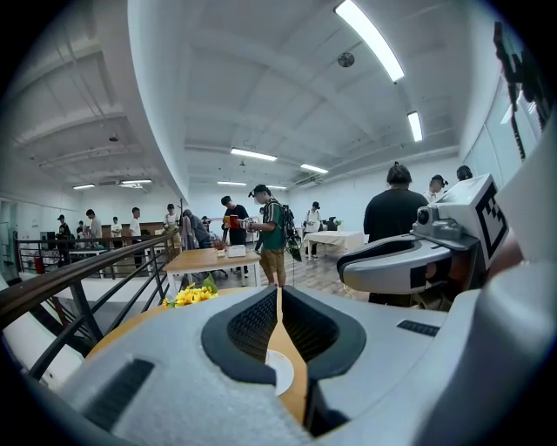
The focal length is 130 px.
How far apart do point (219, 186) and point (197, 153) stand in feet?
7.622

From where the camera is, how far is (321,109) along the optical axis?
8.250 feet

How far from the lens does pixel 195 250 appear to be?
1.837 meters

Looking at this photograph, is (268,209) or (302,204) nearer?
(268,209)

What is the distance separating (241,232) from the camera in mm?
2619

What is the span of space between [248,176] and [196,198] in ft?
8.472

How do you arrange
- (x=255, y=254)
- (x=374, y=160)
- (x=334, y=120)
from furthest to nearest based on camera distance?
(x=374, y=160)
(x=334, y=120)
(x=255, y=254)

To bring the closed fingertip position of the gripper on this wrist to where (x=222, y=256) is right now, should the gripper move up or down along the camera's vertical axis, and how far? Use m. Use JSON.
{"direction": "down", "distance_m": 0.358}

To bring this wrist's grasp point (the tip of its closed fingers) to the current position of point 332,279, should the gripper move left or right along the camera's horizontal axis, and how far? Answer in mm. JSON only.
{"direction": "right", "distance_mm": 988}

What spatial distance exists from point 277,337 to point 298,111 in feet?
12.406

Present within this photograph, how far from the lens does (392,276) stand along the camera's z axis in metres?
0.082

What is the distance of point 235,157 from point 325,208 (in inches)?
167.70

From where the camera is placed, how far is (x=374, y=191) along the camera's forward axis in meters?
4.005

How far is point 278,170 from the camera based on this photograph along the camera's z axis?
5.553m

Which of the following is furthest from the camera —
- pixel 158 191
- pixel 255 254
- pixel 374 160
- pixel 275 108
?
pixel 158 191

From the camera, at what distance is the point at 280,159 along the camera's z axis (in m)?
4.577

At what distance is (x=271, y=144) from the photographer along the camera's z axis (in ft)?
12.418

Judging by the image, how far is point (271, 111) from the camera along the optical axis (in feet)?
8.210

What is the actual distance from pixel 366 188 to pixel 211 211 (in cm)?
647.1

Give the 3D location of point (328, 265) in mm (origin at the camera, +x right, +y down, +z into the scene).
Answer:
(1198, 1053, 2992)

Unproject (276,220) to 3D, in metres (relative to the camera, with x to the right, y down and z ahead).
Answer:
(-0.034, -0.013, 1.599)

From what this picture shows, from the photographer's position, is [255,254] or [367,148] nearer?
[255,254]

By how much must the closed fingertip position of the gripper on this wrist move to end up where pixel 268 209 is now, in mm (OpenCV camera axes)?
(-145, -213, 1567)

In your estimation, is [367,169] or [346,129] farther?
[367,169]

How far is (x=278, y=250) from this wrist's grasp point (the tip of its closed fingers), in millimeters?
1606

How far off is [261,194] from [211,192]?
4.907 m

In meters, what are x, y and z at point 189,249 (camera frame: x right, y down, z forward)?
(-1.748, 0.540, 2.244)
